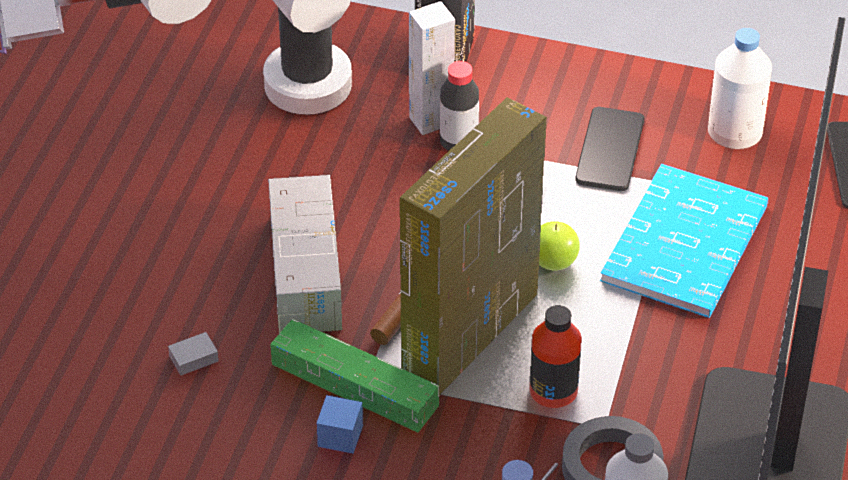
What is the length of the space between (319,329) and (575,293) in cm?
31.1

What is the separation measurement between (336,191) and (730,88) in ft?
1.662

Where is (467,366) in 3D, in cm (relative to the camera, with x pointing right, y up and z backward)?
(5.1, -14.7, -275.2)

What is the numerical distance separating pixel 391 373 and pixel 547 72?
588mm

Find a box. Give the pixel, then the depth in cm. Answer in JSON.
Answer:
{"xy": [355, 375], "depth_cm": 269.7}

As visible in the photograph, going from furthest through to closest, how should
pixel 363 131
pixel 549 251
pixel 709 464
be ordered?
pixel 363 131
pixel 549 251
pixel 709 464

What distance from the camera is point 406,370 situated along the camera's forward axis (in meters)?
2.731

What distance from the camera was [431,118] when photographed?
9.880 ft

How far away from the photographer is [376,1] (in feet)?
14.085

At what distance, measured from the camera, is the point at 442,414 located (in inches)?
106.52

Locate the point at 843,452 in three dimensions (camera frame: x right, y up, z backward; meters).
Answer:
(0.471, -0.238, -2.655)

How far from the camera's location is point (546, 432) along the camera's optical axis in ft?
8.817

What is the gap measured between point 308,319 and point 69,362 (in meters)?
0.283

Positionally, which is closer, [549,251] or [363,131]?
[549,251]

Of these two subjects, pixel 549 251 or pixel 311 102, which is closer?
pixel 549 251

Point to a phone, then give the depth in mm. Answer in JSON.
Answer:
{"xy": [609, 149], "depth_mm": 2994}

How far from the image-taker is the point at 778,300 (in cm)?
282.8

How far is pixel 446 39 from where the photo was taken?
9.604ft

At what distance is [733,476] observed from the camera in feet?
8.633
